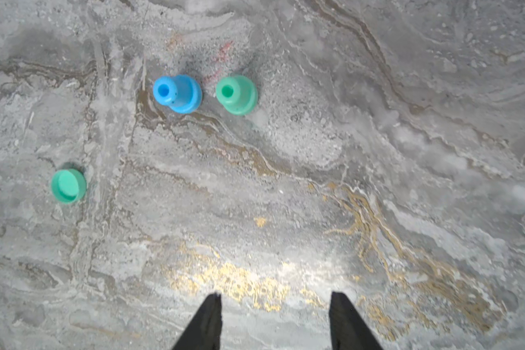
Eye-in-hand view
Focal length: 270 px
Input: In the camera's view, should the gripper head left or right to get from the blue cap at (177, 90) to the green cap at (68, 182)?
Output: Left
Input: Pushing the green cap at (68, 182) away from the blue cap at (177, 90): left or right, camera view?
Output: Left
